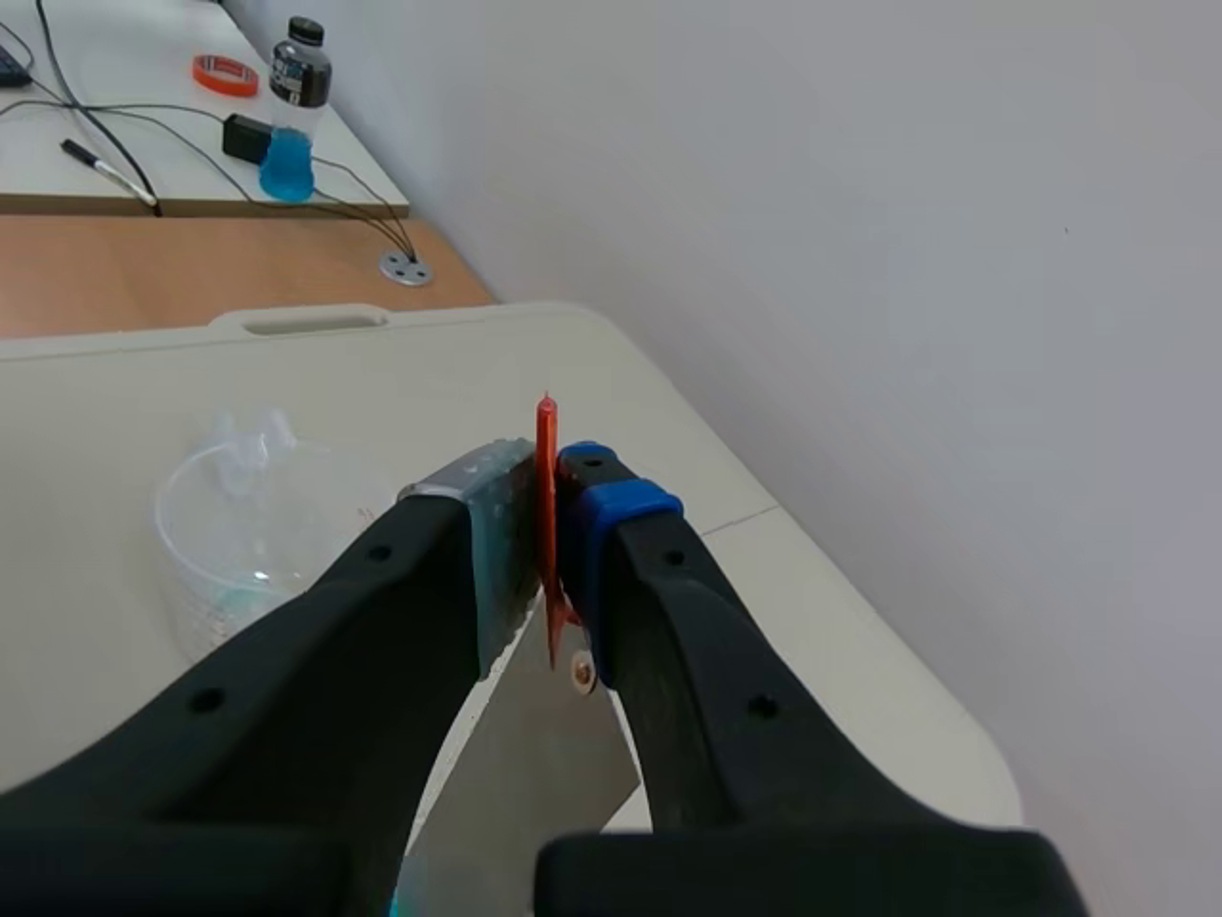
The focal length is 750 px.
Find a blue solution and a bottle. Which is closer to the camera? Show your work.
Blue solution: at (287, 172), depth ≈ 99.2 cm
Bottle: at (298, 81), depth ≈ 90.0 cm
Compare the depths: 90.0 < 99.2
Closer to the camera: bottle
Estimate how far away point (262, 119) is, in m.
1.115
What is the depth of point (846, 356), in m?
0.687
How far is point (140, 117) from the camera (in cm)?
99.2
